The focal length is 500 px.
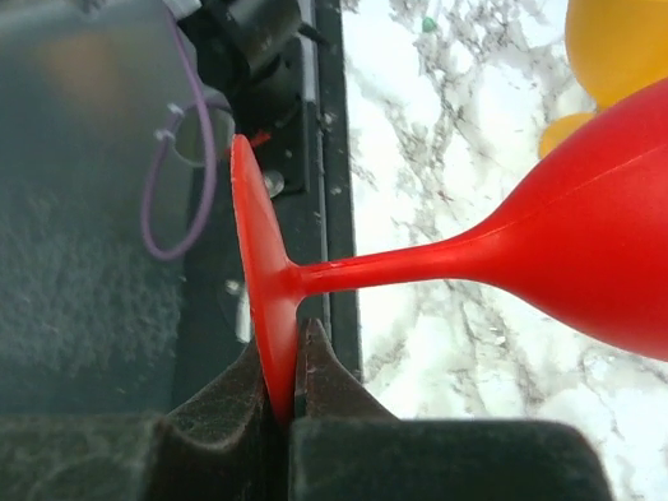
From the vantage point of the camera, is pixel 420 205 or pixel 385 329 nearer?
pixel 385 329

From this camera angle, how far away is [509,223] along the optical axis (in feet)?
0.40

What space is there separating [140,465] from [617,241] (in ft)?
0.35

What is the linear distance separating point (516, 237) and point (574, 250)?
13mm

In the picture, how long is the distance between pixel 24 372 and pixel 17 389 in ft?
0.05

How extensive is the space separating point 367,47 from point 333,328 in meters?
0.30

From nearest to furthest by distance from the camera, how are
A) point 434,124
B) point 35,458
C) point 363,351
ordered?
point 35,458 → point 363,351 → point 434,124

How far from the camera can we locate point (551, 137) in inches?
16.59

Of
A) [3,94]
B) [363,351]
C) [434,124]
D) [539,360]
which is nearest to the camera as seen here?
[539,360]

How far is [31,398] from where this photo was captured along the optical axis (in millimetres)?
403

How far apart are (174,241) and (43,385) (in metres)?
0.16

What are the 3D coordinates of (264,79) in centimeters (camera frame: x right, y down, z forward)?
(-6.0, -14.6, 42.8)

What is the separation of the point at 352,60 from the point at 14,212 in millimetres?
386

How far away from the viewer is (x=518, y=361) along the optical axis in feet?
1.13

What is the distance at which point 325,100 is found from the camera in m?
0.50

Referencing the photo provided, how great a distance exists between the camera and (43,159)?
1.766ft

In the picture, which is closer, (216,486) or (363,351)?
(216,486)

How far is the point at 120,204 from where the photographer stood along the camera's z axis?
1.581ft

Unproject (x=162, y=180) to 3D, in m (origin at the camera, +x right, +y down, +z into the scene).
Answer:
(-0.168, -0.069, 0.485)

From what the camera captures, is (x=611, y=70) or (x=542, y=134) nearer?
(x=611, y=70)

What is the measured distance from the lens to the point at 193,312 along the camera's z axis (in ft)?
1.34

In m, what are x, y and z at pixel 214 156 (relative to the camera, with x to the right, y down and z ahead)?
(-0.115, -0.091, 0.481)

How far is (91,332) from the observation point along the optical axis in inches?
16.59
